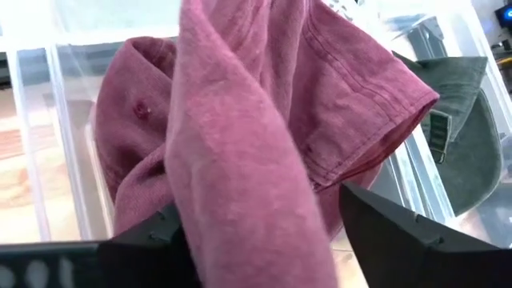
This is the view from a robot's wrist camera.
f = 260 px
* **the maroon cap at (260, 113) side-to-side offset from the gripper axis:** 0.9 cm left
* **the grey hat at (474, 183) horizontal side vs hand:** right
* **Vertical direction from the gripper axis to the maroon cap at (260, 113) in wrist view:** up
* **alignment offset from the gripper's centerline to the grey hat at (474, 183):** 22.1 cm right, 7.6 cm down
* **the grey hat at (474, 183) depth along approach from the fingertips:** 15.0 cm
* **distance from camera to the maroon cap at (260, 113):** 7.4 cm
